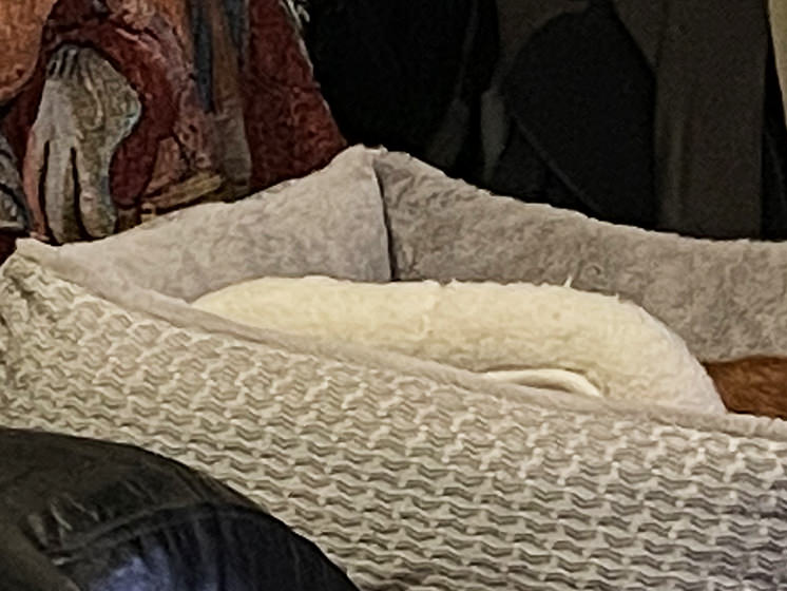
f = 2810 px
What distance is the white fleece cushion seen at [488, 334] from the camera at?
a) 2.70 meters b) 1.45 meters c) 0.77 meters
b
